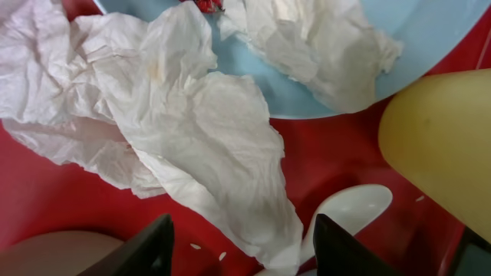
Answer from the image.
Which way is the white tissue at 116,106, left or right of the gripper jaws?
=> left
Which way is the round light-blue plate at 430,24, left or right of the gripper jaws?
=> right
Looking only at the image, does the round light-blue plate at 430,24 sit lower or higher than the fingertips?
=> higher
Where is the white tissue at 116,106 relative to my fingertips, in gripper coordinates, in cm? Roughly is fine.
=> left: 4 centimeters, then up: 5 centimeters, then forward: 1 centimeter
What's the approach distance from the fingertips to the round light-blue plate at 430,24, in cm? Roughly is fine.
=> 6 centimeters
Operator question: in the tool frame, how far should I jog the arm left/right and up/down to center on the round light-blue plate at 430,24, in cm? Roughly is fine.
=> right: 9 centimeters, then up: 7 centimeters
